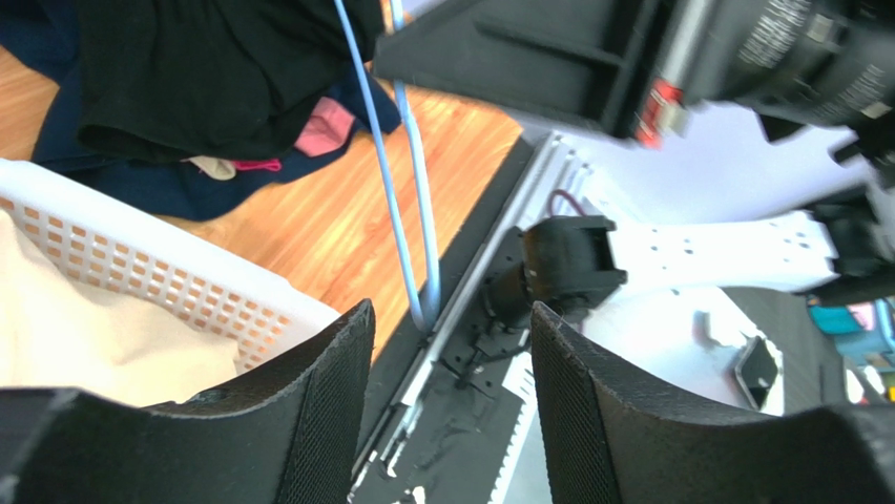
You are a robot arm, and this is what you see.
Suppose you trimmed away the right half of the picture. Would most of the white basket at 110,246 remain?
A) yes B) no

A

If the beige cloth at 88,338 were pushed a little toward the left edge of the frame, would it get farther from the centre?
A) yes B) no

A

Would turning the camera right reduce the error in centring the beige cloth at 88,338?
A) yes B) no

B

Once the photo is flipped top to bottom, which side of the frame holds the white basket at 110,246, right or left?
A) right B) left

B

